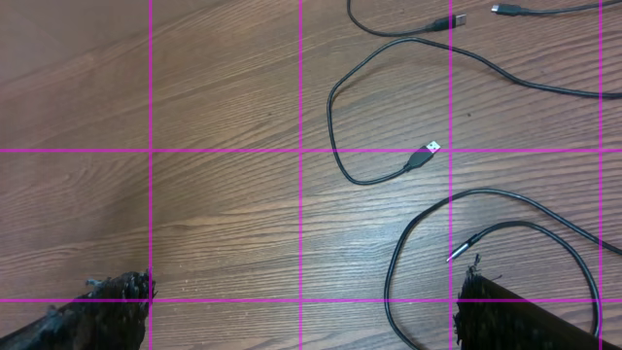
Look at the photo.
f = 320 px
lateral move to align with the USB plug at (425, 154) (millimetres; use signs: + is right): 136
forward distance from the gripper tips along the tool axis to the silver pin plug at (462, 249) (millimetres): 200
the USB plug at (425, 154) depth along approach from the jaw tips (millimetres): 276
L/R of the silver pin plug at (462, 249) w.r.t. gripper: right
